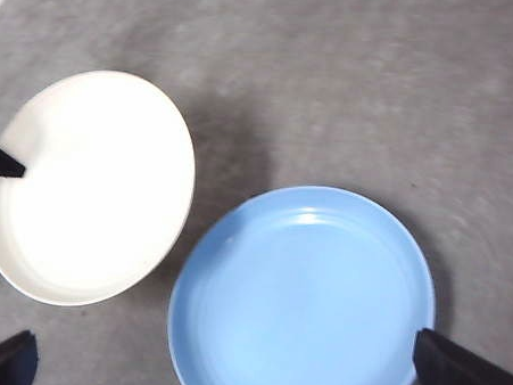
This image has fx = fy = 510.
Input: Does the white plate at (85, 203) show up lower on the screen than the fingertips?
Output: no
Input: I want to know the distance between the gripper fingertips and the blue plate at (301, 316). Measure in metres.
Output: 0.278
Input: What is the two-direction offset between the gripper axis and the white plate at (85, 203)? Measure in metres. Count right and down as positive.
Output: [-0.123, 0.075]
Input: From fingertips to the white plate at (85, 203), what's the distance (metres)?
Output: 0.354
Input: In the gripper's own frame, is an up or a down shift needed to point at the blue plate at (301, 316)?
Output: down
